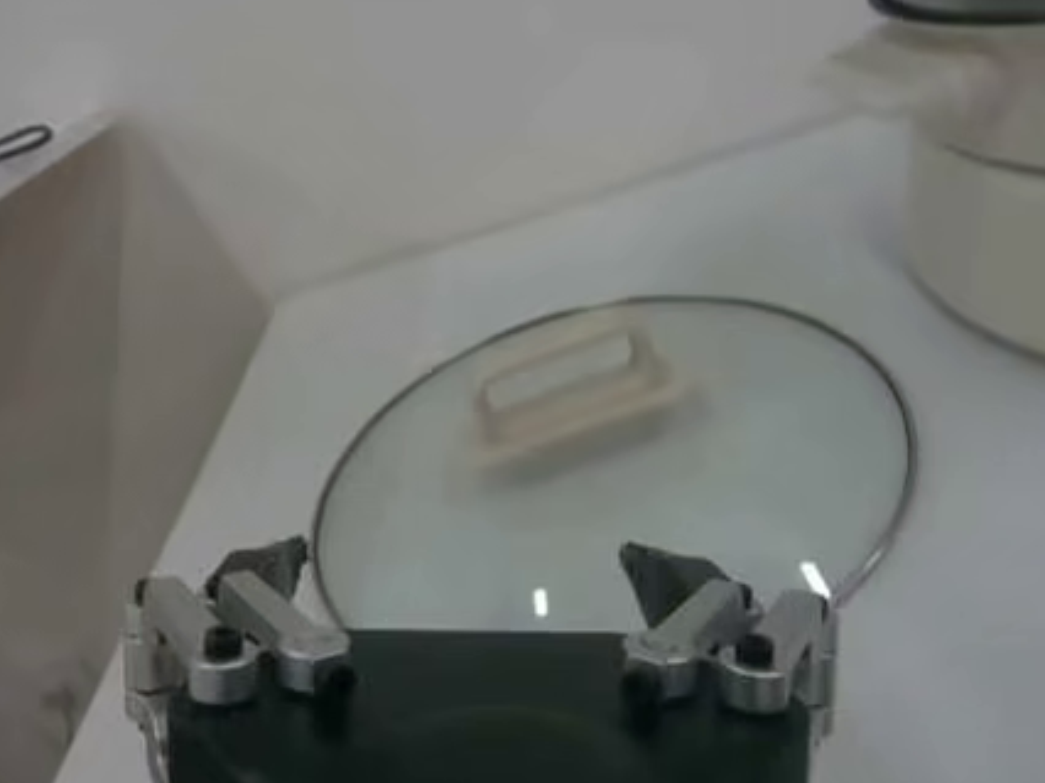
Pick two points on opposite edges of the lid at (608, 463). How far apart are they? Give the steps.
Real size ≈ 27.8 cm
Endpoints: (339, 463), (913, 463)
Apparent size = 913 − 339 = 574 px
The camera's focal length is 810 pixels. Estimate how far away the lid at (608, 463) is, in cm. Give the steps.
Depth = focal length × real size ÷ apparent size = 810 × 27.8 ÷ 574 = 39.2 cm
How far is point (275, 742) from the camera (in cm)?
13.1
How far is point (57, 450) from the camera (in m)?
0.818
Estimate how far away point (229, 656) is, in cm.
14.8
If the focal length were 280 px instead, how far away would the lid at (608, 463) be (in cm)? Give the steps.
Depth = focal length × real size ÷ apparent size = 280 × 27.8 ÷ 574 = 13.6 cm
